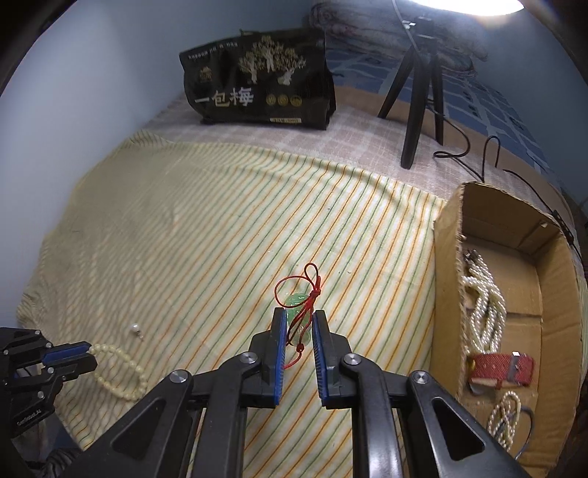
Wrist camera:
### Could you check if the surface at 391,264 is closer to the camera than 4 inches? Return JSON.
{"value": false}

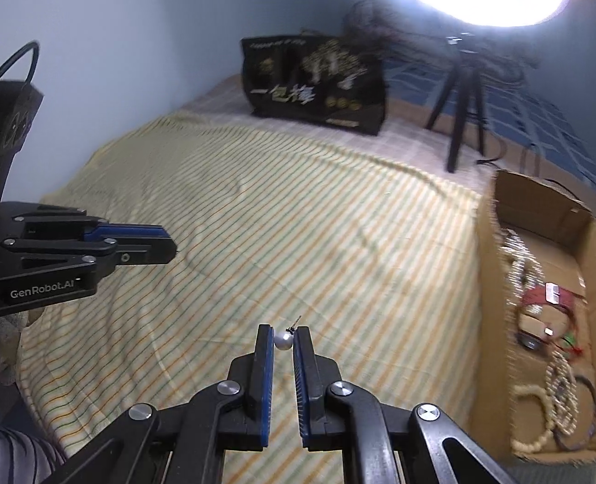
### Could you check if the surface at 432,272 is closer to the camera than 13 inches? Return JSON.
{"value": true}

